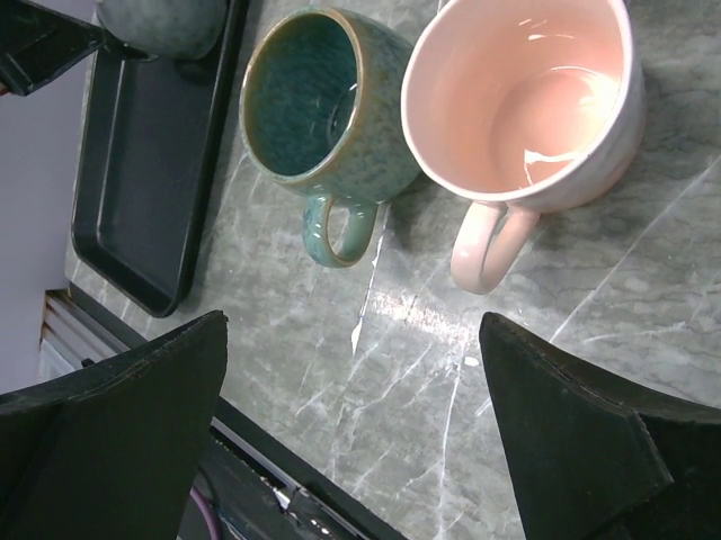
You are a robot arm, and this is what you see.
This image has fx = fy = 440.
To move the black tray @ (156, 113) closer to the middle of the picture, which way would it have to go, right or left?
right
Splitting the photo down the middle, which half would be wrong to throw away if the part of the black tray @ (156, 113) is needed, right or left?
left
